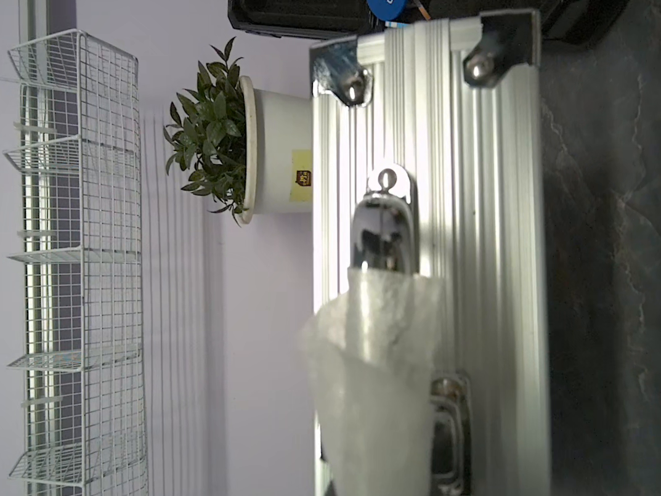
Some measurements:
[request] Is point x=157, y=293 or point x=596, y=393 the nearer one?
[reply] point x=596, y=393
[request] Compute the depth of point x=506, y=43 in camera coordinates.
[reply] 4.4 inches
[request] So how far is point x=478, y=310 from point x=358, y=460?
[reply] 2.3 inches
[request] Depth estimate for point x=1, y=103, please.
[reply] 23.2 inches
